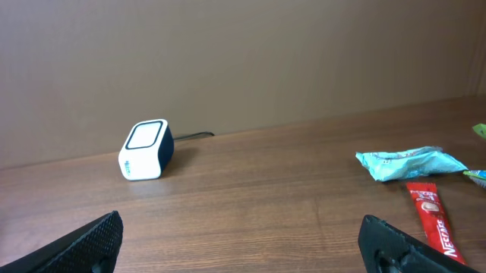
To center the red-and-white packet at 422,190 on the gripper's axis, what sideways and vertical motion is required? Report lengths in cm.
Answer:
24.4 cm to the right / 13.3 cm down
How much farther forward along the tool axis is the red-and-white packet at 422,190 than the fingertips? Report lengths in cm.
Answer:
Approx. 19.9 cm
